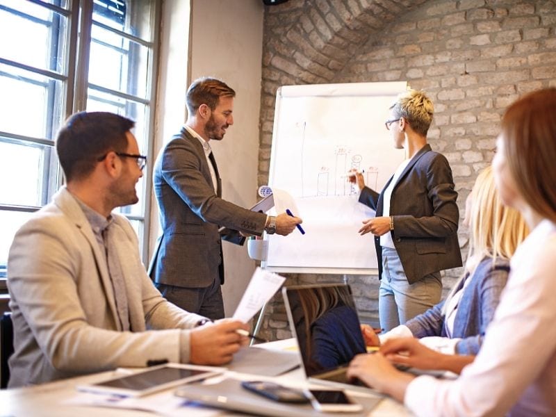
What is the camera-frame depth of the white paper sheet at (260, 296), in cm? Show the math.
Opposite edges: (271, 271), (245, 323)
Actual size parallel to the image plane ~ 14.0 cm
Size in pixels = sqrt((271 - 245)**2 + (323 - 271)**2) = 58 px
Focal length ~ 630 px
Depth = focal length * actual size / size in pixels = 630 * 14.0 / 58 = 152.1 cm
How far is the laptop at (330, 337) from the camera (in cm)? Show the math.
Opposite edges: (313, 284), (341, 385)
Actual size parallel to the image plane ~ 24.6 cm
Size in pixels = sqrt((341 - 313)**2 + (385 - 284)**2) = 105 px
Depth = focal length * actual size / size in pixels = 630 * 24.6 / 105 = 147.6 cm
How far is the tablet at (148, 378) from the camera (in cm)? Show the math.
Opposite edges: (79, 389), (218, 371)
Actual size parallel to the image plane ~ 28.0 cm
Size in pixels = sqrt((218 - 79)**2 + (389 - 371)**2) = 140 px
Depth = focal length * actual size / size in pixels = 630 * 28.0 / 140 = 126.0 cm
